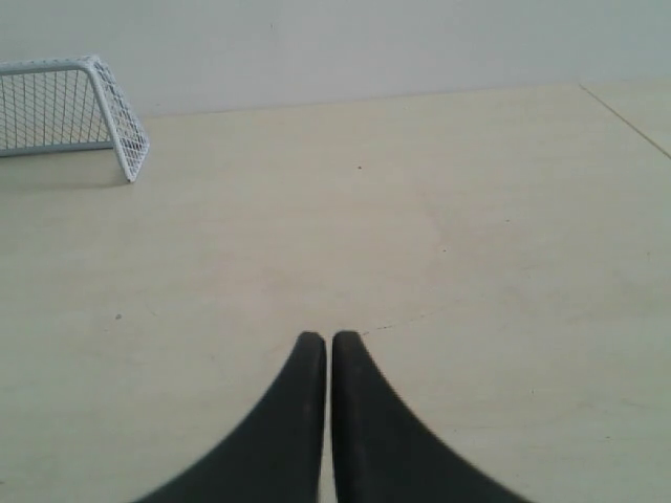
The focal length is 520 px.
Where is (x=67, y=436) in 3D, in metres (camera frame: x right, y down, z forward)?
(-0.153, 0.118, 0.299)

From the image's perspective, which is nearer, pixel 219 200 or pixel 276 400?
pixel 276 400

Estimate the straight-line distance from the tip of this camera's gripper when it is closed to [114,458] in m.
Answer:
0.225

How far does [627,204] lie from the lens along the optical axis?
456mm

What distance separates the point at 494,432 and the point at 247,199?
30.2 centimetres

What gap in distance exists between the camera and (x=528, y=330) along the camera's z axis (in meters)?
0.344

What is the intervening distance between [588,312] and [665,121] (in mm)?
354

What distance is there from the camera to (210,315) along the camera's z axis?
37.0 cm

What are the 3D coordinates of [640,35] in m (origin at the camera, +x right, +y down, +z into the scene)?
(0.382, -0.244, 0.650)

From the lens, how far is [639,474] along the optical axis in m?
0.264

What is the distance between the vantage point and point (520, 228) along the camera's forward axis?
434 mm

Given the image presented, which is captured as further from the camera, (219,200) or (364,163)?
(364,163)

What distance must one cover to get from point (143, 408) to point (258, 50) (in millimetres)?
449

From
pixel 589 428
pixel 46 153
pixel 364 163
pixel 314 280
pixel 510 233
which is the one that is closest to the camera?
pixel 589 428

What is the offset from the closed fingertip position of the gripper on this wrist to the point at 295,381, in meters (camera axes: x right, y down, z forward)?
(-0.006, -0.005, -0.029)

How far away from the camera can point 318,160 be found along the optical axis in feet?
1.800

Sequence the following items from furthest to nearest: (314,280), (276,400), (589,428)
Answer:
(314,280), (589,428), (276,400)

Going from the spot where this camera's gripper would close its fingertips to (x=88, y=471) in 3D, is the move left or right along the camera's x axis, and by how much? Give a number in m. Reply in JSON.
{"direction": "left", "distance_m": 0.132}

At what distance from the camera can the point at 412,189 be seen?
493 mm

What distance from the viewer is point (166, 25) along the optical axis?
59.8 cm

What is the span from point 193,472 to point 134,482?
25.0 cm

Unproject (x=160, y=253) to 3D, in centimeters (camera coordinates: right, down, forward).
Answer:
(-14.4, 1.9, 43.2)

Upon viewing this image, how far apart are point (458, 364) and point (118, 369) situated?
21.7 cm

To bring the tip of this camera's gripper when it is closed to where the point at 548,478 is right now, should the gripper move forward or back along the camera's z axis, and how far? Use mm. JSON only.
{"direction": "forward", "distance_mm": 145}

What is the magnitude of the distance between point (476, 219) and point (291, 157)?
0.213 meters

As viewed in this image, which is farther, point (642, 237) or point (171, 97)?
point (171, 97)

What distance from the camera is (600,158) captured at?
0.522m
